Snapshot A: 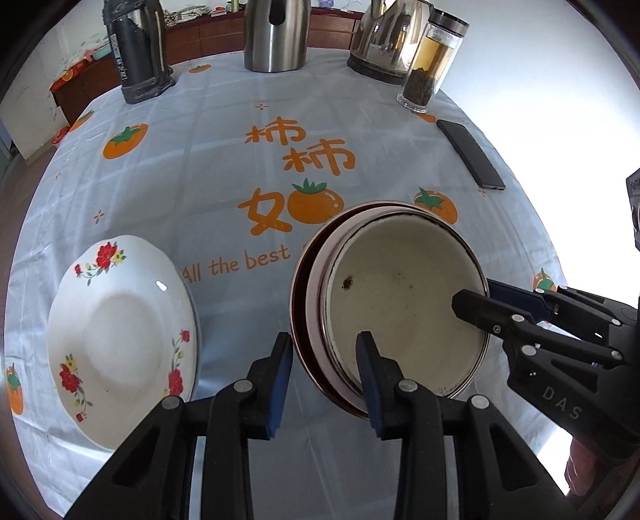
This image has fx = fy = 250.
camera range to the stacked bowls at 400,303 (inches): 6
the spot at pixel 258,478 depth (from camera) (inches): 6
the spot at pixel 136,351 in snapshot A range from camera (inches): 6
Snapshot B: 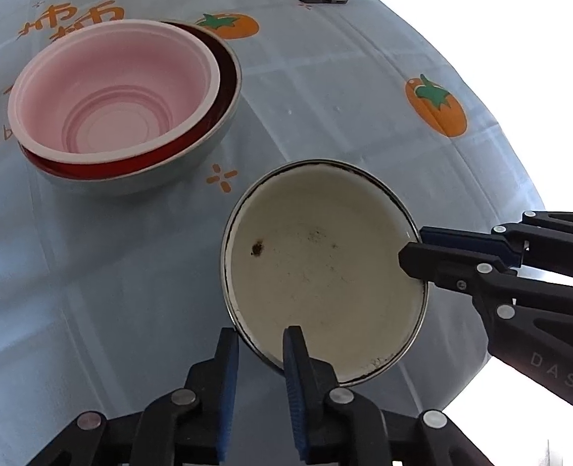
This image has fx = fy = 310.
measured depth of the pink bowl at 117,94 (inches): 7
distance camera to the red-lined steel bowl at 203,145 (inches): 5
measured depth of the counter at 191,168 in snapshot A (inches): 10
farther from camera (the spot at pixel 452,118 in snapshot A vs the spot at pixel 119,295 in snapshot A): spot at pixel 452,118 in snapshot A
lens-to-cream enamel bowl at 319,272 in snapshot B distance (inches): 7
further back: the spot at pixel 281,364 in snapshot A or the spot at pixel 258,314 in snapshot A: spot at pixel 258,314 in snapshot A
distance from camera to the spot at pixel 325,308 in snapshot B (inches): 7
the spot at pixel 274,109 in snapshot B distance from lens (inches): 9
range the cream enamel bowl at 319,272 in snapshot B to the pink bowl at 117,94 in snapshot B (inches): 7
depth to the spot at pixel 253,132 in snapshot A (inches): 11
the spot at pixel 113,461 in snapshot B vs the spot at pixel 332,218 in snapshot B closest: spot at pixel 113,461 in snapshot B
